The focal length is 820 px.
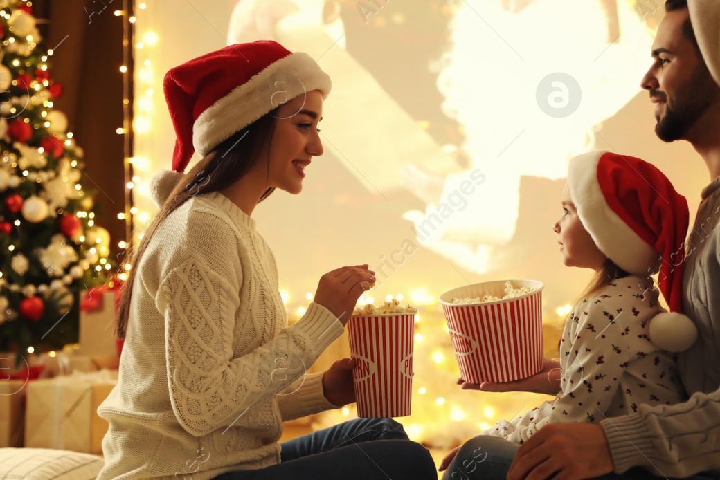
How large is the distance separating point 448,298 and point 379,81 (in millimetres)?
2147

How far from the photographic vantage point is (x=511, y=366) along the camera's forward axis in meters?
1.59

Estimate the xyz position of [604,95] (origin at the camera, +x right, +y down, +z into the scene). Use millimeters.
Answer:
(1078, -636, 3548)

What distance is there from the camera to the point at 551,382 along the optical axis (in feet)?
5.44

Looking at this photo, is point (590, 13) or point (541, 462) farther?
point (590, 13)

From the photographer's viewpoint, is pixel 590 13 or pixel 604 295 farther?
pixel 590 13

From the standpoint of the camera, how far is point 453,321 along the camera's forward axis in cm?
162

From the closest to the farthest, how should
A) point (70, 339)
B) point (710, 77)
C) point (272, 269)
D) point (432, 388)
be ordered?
point (710, 77) → point (272, 269) → point (432, 388) → point (70, 339)

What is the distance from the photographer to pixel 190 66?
65.6 inches

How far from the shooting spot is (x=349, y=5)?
3690 mm

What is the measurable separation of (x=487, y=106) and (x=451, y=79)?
0.20 meters

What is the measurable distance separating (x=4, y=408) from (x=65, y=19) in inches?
91.3

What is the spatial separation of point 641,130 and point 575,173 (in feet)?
7.03

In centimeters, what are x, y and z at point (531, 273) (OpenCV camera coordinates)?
(76, 15, 358)

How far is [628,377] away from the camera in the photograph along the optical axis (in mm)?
1389

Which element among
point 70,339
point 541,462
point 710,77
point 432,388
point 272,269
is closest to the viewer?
point 541,462

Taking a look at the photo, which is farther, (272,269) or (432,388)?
(432,388)

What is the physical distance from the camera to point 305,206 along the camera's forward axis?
3664 millimetres

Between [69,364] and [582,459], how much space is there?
2829 millimetres

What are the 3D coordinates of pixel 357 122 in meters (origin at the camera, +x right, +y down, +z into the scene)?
(-0.01, -0.53, 3.68)

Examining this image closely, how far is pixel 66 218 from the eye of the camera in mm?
3960

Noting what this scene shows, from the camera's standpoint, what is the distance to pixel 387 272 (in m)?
3.59

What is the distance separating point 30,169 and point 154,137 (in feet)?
2.28
